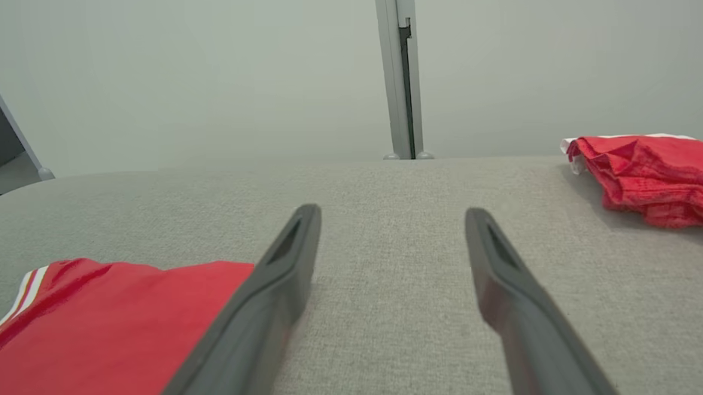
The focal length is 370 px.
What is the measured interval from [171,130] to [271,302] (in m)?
0.95

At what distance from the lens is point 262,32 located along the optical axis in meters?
0.74

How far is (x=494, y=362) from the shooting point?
0.661ft

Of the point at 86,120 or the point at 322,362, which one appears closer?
the point at 322,362

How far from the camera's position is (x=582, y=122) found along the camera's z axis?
65.3 cm

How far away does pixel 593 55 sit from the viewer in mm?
592

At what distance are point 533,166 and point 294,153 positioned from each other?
561mm

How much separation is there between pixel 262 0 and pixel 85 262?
57.3 cm

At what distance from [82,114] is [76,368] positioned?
0.95 metres

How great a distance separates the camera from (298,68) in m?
0.75

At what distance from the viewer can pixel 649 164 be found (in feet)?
0.83

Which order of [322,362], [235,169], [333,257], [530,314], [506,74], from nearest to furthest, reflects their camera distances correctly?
1. [530,314]
2. [322,362]
3. [333,257]
4. [235,169]
5. [506,74]

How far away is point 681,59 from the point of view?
553mm

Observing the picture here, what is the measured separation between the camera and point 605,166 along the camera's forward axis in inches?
11.52

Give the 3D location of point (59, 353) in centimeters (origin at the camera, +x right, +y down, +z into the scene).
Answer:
(-17.1, 9.2, 23.1)

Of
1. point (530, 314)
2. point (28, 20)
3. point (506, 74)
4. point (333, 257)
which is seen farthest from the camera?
point (28, 20)

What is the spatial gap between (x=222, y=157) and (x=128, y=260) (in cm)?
59.5

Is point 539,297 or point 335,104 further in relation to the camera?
point 335,104

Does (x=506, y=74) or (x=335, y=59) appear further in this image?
(x=335, y=59)

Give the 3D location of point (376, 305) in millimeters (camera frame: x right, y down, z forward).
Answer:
(17, 73, 251)

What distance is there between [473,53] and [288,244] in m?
0.66

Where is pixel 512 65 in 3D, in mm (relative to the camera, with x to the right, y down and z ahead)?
(291, -242, 639)

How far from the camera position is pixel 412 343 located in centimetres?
22.1
